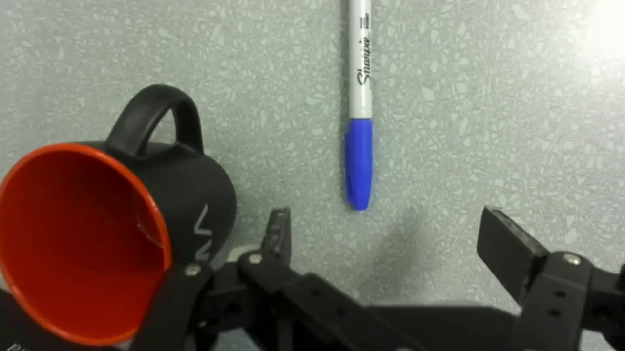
distance from camera to the point at (58, 269)? Give it in mm. Tell me briefly.
Roughly 180 millimeters.
Between the point at (325, 86) and the point at (570, 297), what's closest to the camera? Tell me briefly.
That would be the point at (570, 297).
Is the point at (579, 290) nearer to the camera than the point at (287, 66), or the other way round? Tell me briefly.
The point at (579, 290) is nearer the lens.
The point at (561, 265) is how far from the camera? Give it in mm. Tell me briefly.
It's about 109 millimeters away.
From where this photo was taken, how far away is the point at (581, 17)? Give it in mm. Tell me briefly.
Looks like 171 millimeters.
